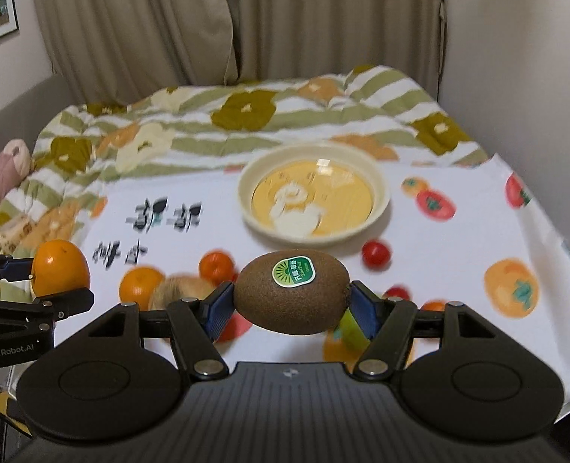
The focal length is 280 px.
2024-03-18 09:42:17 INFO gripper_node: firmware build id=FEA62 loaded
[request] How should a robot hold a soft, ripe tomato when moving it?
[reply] Gently, with a light grip
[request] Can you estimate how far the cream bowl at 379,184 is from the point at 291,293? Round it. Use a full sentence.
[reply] A string stretched from the point at 291,293 to the cream bowl at 379,184 would measure 27 cm.
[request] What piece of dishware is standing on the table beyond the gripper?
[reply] A round cream bowl
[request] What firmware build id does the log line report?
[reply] FEA62
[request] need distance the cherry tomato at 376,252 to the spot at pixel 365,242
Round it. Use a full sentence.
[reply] The distance from the cherry tomato at 376,252 to the spot at pixel 365,242 is 4 cm.
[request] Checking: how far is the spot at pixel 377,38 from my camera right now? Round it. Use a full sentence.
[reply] The camera is separated from the spot at pixel 377,38 by 107 cm.
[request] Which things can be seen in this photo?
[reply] There is a black gripper holding a brown round object with a green sticker, plus a bowl, orange and red round produce, a patterned tablecloth and curtains.
